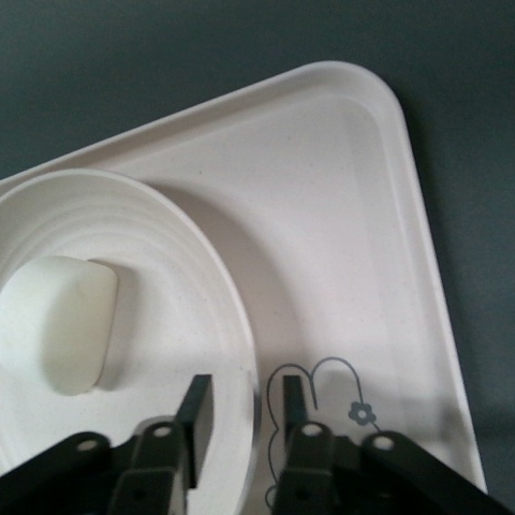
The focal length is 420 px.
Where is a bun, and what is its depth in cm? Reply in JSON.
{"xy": [59, 322], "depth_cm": 17.1}
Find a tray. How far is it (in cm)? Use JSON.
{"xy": [348, 215], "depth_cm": 17.1}
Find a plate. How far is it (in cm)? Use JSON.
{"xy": [177, 310], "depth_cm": 19.3}
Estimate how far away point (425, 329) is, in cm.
15.3
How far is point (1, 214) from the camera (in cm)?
20.6
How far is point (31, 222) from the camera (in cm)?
21.2
